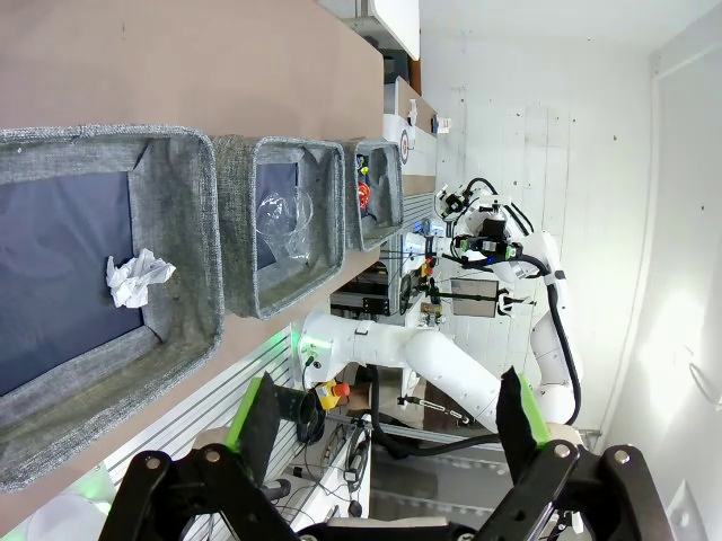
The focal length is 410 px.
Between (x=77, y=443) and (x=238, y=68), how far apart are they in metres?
0.482

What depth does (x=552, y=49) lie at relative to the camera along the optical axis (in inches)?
112.59

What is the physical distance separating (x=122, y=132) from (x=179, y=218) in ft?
0.450

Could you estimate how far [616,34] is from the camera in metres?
2.402

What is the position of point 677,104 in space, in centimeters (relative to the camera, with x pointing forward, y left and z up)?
(225.8, -239.8, 131.4)

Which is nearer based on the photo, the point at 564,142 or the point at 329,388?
the point at 329,388

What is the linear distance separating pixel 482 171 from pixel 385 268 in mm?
1777

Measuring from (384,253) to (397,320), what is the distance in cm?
42.2

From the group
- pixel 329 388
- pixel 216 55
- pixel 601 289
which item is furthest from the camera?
pixel 601 289

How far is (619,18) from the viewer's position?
2152 millimetres

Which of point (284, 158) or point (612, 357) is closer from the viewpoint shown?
point (284, 158)

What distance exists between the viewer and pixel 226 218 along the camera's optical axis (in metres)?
0.444

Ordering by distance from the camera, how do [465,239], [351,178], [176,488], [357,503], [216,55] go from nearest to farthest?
1. [176,488]
2. [216,55]
3. [351,178]
4. [465,239]
5. [357,503]

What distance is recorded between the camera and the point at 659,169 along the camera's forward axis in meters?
2.695

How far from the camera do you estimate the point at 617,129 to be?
2.834 metres

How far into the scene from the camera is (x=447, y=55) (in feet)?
10.582

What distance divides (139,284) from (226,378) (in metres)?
0.463

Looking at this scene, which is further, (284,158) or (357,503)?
(357,503)

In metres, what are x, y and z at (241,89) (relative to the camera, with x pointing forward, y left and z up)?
(0.503, 0.165, 0.255)

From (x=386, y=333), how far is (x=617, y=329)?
3150mm

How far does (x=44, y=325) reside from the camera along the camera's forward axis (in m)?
0.271

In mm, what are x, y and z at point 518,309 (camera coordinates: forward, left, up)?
(3539, -1411, -301)

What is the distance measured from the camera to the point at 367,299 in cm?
218.6
